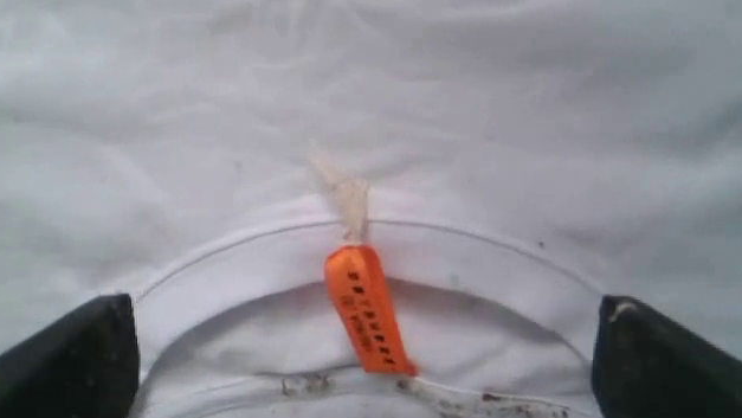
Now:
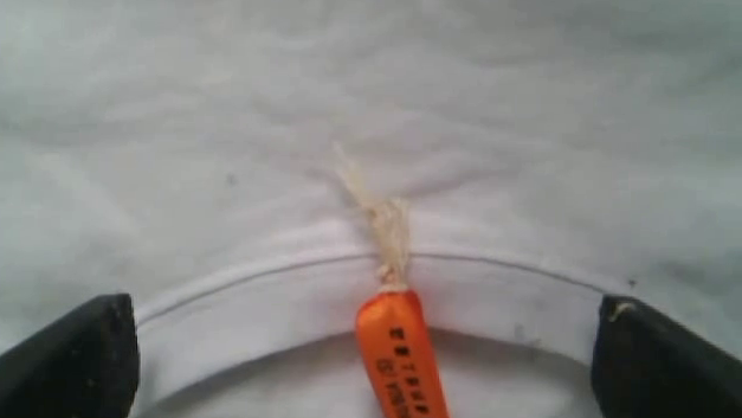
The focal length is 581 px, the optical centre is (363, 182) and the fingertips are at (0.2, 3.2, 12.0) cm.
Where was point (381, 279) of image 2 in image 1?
[344, 238]
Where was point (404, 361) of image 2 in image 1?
[361, 298]
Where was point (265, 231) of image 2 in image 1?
[262, 203]
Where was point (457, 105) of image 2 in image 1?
[399, 109]
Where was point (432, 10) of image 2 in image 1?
[376, 41]
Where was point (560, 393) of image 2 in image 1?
[493, 333]
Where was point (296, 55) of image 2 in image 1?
[280, 74]
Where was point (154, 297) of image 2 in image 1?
[184, 252]
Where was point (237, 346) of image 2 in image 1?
[243, 288]
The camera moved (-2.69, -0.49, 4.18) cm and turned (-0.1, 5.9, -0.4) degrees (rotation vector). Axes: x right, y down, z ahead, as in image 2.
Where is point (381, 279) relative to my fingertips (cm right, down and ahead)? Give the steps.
In image 1: (344, 238)
Lens distortion: small
Without the rotation = (344, 238) rotated by (0.1, -5.9, 0.4) degrees = (283, 237)
Shift in x = 283 − 381 = -98 px
Pixels from centre = 283 − 363 = -80 px
Depth = (focal length × move right − pixels from centre × move ahead) / shift = (581 × (-2.69) − (-80) × 4.18) / (-98) = (-1562.89 − (-334.4)) / (-98) = -1228.49 / (-98) = 12.5 cm
Right of the camera = (x − centre x) × depth / focal length = (381 − 363) × 12.5 / 581 = 0.4 cm
Down from the camera = (y − centre y) × depth / focal length = (279 − 182) × 12.5 / 581 = 2.1 cm
From the fingertips = (right, down, depth) − fingertips = (0.4, 2.1, 12.5) − (0.2, 3.2, 12.0) = (0.2, -1.1, 0.5) cm
Would closing now pinch that exact spot? maybe
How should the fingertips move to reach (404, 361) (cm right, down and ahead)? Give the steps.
In image 1: (361, 298)
Lens distortion: small
Without the rotation = (361, 298) rotated by (0.1, -5.9, 0.4) degrees = (300, 297)
Shift in x = 300 − 404 = -104 px
Pixels from centre = 300 − 363 = -63 px
Depth = (focal length × move right − pixels from centre × move ahead) / shift = (581 × (-2.69) − (-63) × 4.18) / (-104) = (-1562.89 − (-263.34)) / (-104) = -1299.55 / (-104) = 12.5 cm
Right of the camera = (x − centre x) × depth / focal length = (404 − 363) × 12.5 / 581 = 0.9 cm
Down from the camera = (y − centre y) × depth / focal length = (361 − 182) × 12.5 / 581 = 3.9 cm
From the fingertips = (right, down, depth) − fingertips = (0.9, 3.9, 12.5) − (0.2, 3.2, 12.0) = (0.7, 0.7, 0.5) cm
Would closing now pinch that exact spot? yes
